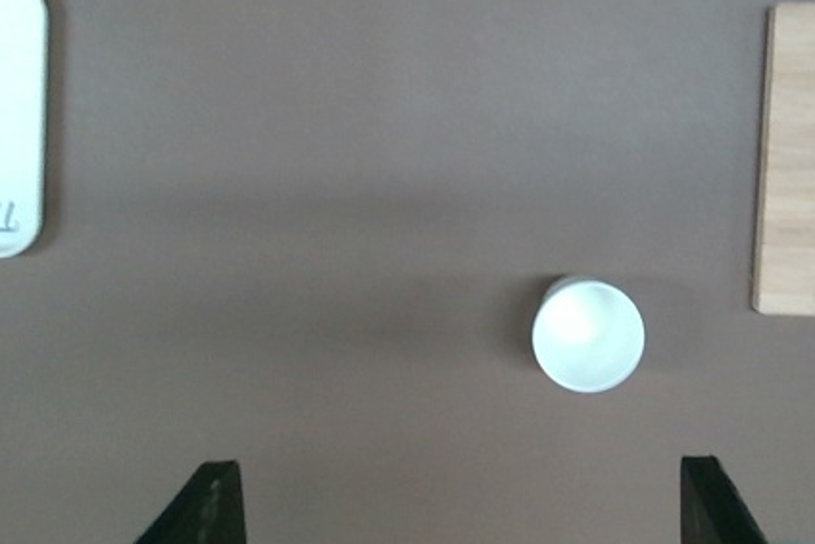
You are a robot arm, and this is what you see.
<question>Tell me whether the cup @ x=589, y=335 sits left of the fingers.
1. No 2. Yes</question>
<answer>1</answer>
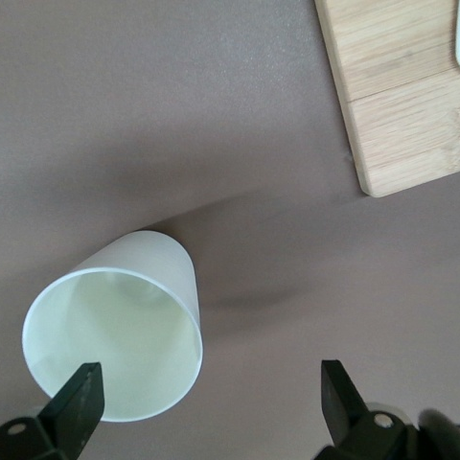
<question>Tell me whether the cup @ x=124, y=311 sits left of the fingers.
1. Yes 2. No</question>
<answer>1</answer>
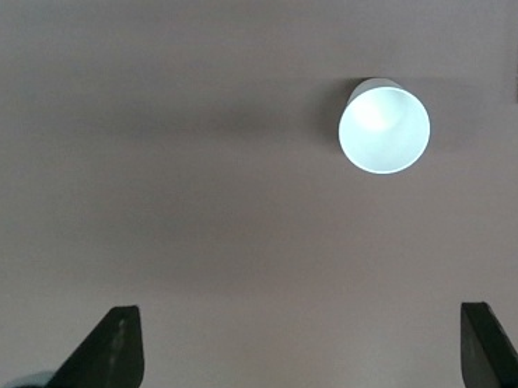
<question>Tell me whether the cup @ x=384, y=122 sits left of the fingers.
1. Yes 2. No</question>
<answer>2</answer>
